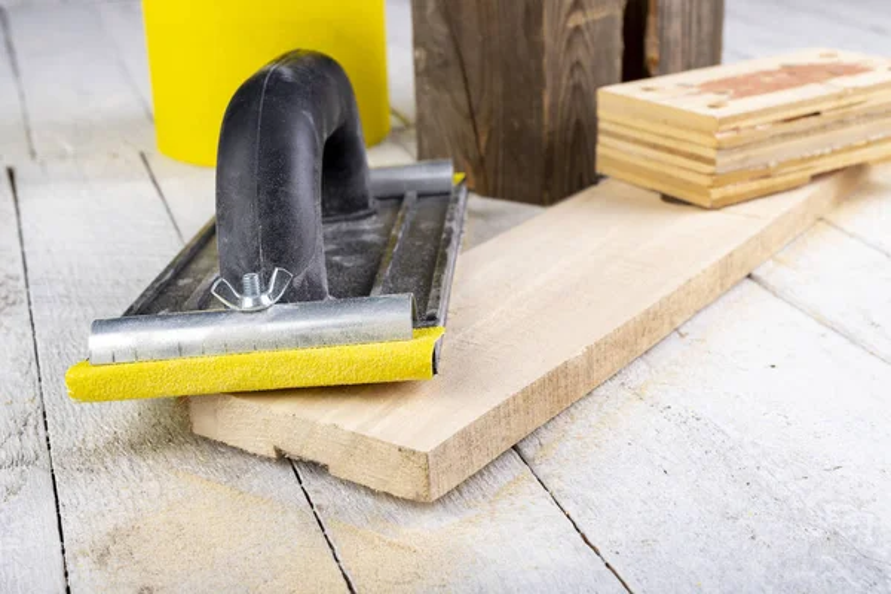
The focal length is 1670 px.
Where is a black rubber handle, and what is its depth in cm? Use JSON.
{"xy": [288, 173], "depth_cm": 59.4}
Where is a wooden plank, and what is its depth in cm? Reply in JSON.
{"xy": [523, 336], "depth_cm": 60.4}
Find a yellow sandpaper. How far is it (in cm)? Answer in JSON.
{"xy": [256, 371], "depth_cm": 55.2}
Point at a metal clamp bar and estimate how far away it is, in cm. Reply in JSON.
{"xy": [253, 330], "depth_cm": 55.6}
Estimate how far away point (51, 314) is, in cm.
69.7
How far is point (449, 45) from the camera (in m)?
0.812
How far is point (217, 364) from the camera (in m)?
0.552
